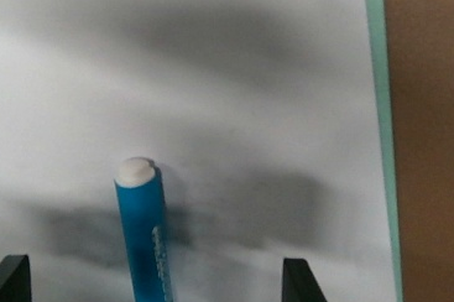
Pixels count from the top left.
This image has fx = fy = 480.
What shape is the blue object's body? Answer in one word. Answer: Cylindrical
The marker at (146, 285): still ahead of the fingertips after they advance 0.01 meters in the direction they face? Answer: Yep
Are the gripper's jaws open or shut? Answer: The gripper's jaws are open.
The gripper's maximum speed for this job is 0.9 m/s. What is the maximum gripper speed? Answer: The maximum gripper speed is 0.9 m/s.
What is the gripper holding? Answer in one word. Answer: Nothing
